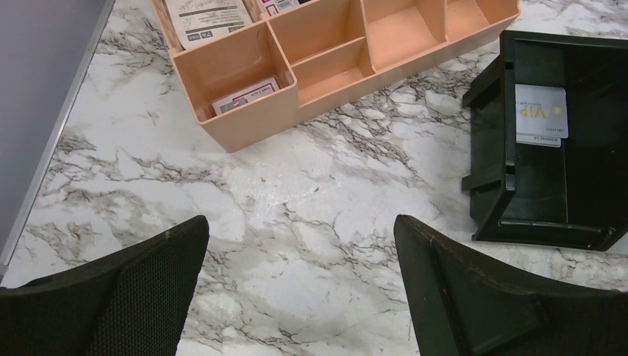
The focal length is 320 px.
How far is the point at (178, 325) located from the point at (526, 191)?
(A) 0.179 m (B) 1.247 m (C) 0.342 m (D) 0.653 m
(C)

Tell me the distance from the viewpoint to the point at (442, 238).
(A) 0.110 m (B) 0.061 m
(A)

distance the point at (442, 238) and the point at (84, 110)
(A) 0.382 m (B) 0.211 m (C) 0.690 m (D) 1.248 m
(A)

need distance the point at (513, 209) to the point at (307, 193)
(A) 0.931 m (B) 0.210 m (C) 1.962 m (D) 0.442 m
(B)

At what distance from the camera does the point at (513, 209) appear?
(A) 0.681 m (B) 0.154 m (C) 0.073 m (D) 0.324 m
(D)

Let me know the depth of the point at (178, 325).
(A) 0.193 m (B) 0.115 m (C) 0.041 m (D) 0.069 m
(B)

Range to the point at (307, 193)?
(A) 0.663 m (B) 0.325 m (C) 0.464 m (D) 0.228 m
(B)

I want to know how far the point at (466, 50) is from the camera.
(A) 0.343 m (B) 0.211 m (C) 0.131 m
(A)

